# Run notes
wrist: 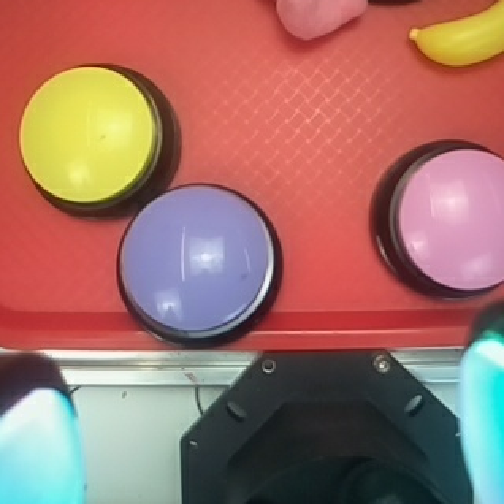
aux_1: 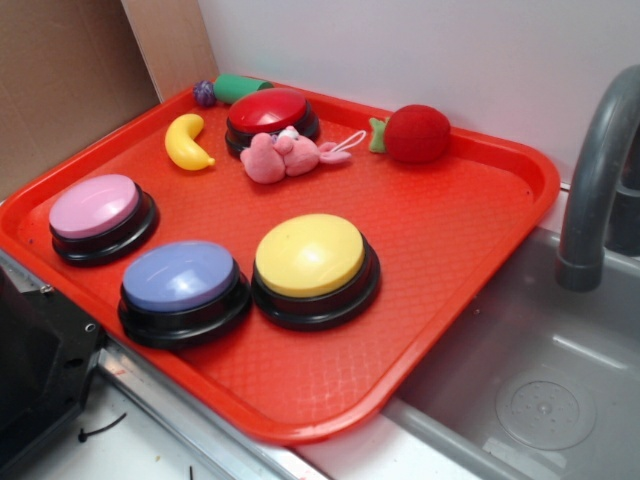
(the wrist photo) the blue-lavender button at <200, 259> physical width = 7.6cm
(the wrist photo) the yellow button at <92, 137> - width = 7.2cm
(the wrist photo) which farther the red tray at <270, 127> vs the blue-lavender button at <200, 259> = The red tray
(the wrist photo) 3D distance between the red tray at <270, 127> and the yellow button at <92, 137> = 9.7cm
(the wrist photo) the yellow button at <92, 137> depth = 26.3cm
